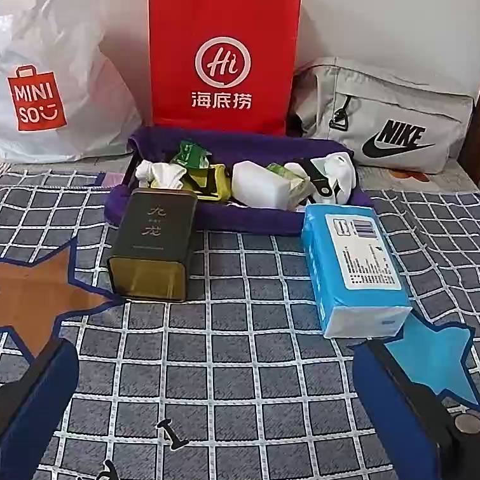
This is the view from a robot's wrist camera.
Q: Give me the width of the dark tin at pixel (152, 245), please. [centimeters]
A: about 7.8 cm
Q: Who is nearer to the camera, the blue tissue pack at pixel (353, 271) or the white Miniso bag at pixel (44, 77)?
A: the blue tissue pack
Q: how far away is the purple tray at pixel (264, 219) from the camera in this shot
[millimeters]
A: about 484 mm
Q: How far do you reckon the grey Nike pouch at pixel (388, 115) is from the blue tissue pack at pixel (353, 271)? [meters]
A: about 0.362 m
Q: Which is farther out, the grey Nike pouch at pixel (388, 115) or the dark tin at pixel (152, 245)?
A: the grey Nike pouch
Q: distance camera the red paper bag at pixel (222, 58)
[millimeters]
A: about 556 mm
